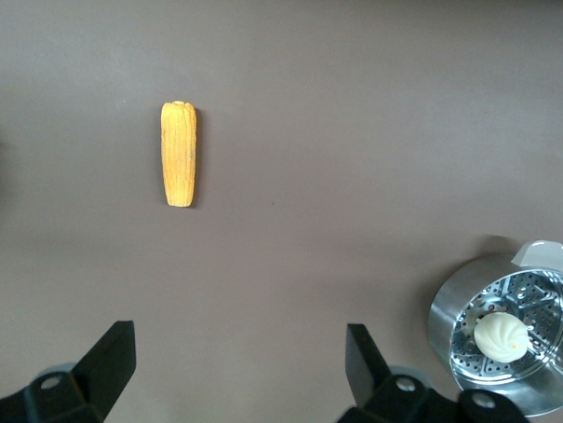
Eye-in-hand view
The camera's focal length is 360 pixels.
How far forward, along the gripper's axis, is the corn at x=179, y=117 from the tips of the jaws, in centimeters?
37.1
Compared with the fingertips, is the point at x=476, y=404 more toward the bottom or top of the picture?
bottom
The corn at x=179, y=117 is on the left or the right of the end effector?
left
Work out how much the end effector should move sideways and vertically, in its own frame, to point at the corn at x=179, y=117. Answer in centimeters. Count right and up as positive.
[-11.3, 13.7]
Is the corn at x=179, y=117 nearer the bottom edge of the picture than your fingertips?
no
